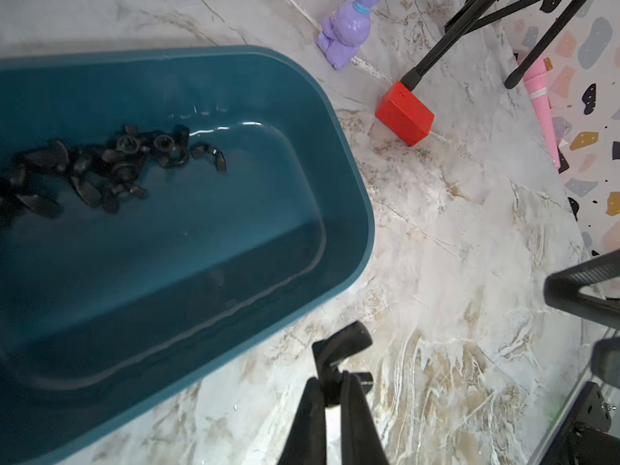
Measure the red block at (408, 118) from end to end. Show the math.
Actual size ≈ 6.0 cm
Edges: (384, 95), (426, 135)
Size in pixels = √((426 − 384)² + (135 − 95)²) = 58 px
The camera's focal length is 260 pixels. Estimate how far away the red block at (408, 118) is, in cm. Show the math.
Distance from the camera = focal length × actual size ÷ size in pixels = 260 × 6.0 ÷ 58 = 26.9 cm
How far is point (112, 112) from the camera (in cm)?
15.7
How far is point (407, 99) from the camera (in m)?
0.275
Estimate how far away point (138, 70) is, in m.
0.142
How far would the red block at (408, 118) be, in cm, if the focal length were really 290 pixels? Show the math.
Distance from the camera = focal length × actual size ÷ size in pixels = 290 × 6.0 ÷ 58 = 30.0 cm
